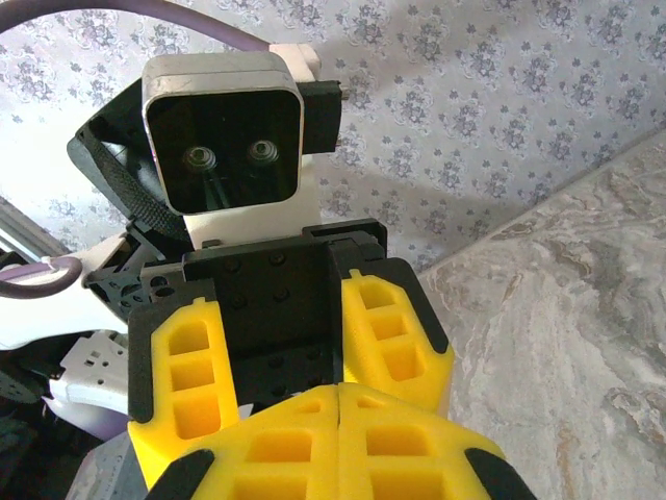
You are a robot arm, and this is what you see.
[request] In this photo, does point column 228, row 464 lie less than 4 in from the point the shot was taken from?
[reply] yes
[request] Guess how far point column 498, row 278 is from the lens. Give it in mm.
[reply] Close to 571 mm.
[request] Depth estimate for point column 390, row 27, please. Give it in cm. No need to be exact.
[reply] I'd say 53 cm.
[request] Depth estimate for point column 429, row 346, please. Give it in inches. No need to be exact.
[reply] About 4 in from the camera.
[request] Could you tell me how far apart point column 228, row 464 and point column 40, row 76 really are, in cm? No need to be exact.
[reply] 64 cm
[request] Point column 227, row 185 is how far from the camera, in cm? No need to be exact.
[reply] 13 cm.
